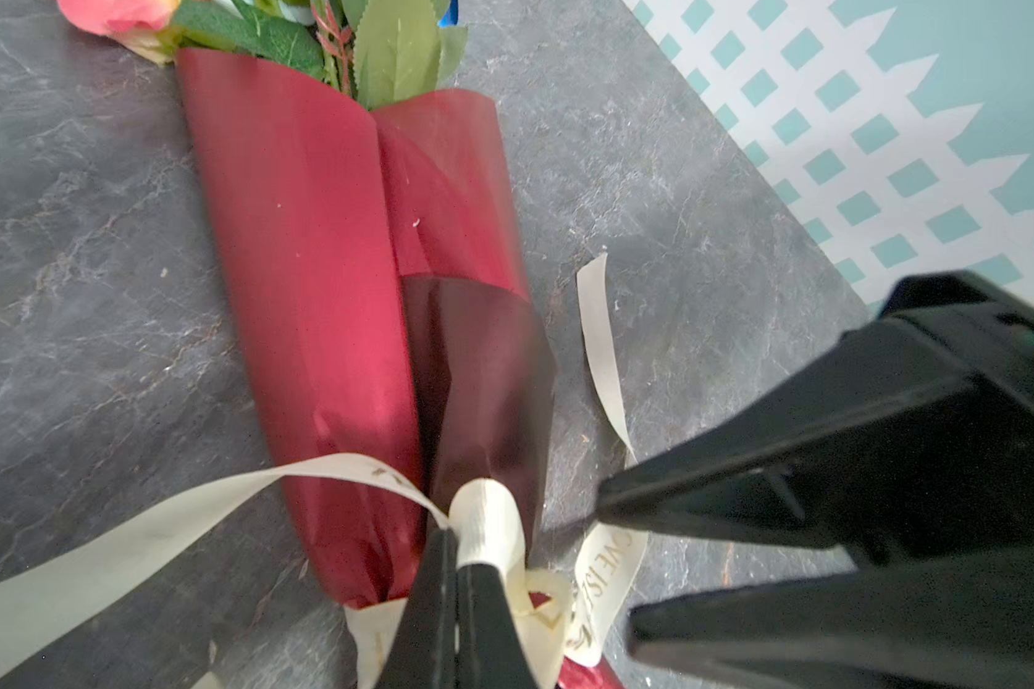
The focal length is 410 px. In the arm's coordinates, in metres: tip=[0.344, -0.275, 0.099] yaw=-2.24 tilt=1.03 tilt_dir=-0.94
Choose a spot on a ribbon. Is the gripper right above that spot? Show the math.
Ribbon: at (488, 518)
Spot straight below the gripper: (394, 560)
Offset right in the image ≈ 0.006 m
Offset up in the image ≈ 0.007 m
Image right, in the arm's axes = (cos(yaw), sin(yaw)) = (cos(-2.24), sin(-2.24)) = (-0.620, -0.784)
Image up, in the arm's axes = (-sin(yaw), cos(yaw)) = (0.784, -0.620)
Move = offset right × image right + offset up × image up = 0.006 × (-0.620, -0.784) + 0.007 × (0.784, -0.620) = (0.002, -0.009) m
Target = tip + move = (0.344, -0.275) + (0.002, -0.009) = (0.346, -0.284) m
Length of the move = √(0.002² + (-0.009)²) = 0.009 m
Lined up (within 0.02 m)? 0.009 < 0.02, so yes
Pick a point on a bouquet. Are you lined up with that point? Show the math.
Bouquet: at (304, 281)
Spot straight below the gripper: (394, 560)
Offset right in the image ≈ -0.041 m
Offset up in the image ≈ 0.081 m
Image right, in the arm's axes = (cos(yaw), sin(yaw)) = (cos(-2.24), sin(-2.24)) = (-0.620, -0.784)
Image up, in the arm's axes = (-sin(yaw), cos(yaw)) = (0.784, -0.620)
Move = offset right × image right + offset up × image up = -0.041 × (-0.620, -0.784) + 0.081 × (0.784, -0.620) = (0.089, -0.018) m
Target = tip + move = (0.344, -0.275) + (0.089, -0.018) = (0.433, -0.293) m
Length of the move = √(0.089² + (-0.018)²) = 0.091 m
Lined up (within 0.02 m)? 0.091 ≥ 0.02, so no
